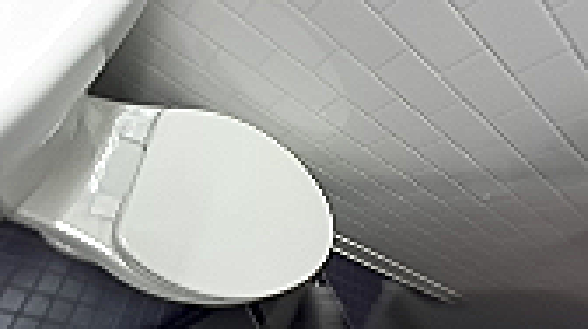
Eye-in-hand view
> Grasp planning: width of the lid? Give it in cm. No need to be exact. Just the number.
42
